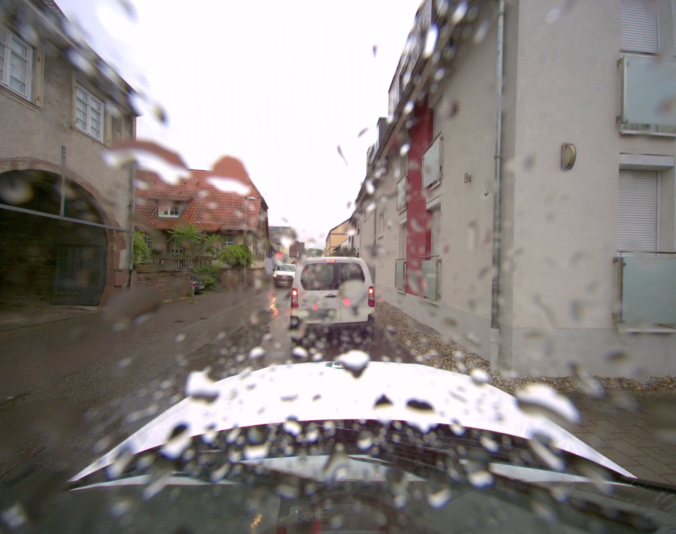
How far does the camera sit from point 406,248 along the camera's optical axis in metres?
8.48

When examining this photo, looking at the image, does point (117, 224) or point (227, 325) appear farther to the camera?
point (117, 224)

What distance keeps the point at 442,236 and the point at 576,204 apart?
241 cm

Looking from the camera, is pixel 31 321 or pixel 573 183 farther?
pixel 31 321

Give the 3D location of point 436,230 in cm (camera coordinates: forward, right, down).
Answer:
(664, 246, -92)

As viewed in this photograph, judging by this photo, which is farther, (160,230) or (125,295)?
(160,230)

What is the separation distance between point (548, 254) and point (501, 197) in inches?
42.0

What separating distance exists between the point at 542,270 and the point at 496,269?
589mm

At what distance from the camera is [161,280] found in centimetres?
1033

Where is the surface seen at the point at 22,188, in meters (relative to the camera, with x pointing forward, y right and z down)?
(8.02, -10.15, -2.41)

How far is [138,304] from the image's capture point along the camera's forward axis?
925 centimetres

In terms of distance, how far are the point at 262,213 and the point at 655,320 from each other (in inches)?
969

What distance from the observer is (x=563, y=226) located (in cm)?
375

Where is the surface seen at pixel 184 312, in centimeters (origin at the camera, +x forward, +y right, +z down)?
(832, -519, 152)

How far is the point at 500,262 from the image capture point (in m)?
3.90

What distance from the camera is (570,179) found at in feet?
12.3

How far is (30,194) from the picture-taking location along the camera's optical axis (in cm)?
811

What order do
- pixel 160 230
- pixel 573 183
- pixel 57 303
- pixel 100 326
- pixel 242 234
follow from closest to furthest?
pixel 573 183 → pixel 100 326 → pixel 57 303 → pixel 160 230 → pixel 242 234

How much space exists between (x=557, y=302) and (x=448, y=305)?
2151mm

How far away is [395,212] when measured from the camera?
32.7 feet

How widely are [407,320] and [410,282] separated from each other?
1209 mm

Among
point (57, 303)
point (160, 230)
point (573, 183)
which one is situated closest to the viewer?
point (573, 183)

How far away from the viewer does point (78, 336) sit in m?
5.18
